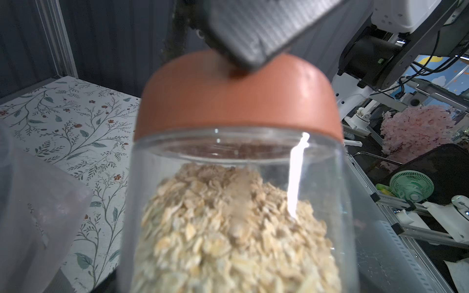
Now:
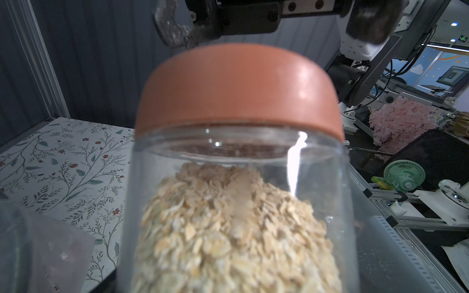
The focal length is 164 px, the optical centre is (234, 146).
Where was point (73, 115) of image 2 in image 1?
[81, 76]
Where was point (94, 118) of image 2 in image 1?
[103, 82]
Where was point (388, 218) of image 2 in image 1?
[393, 225]
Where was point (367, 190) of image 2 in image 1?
[375, 194]
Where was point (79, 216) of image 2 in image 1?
[80, 176]
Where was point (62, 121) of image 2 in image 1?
[70, 80]
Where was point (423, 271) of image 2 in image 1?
[425, 283]
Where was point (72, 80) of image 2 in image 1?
[83, 37]
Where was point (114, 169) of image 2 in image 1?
[118, 135]
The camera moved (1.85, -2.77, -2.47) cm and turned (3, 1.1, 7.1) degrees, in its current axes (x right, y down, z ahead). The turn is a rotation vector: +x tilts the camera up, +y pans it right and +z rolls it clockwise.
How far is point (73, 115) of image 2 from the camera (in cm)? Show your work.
Match in image 1: (81, 76)
Lens distortion: small, but non-square pixels can throw off triangulation
Estimated depth ≈ 63.5 cm
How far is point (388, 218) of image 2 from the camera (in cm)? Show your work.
Match in image 1: (393, 225)
Lens distortion: small
With the camera's turn undone = (393, 225) rotated by (-3, -1.1, -7.1) degrees = (400, 214)
Shift in x = 400 − 388 = 12 px
Pixels from centre = 400 − 234 = 166 px
Depth = (focal length × move right − pixels from centre × move ahead) ÷ shift = (164 × 1.85 − 166 × (-2.47)) ÷ 12 = (303.4 − (-410.02)) ÷ 12 = 713.42 ÷ 12 = 59.5 cm
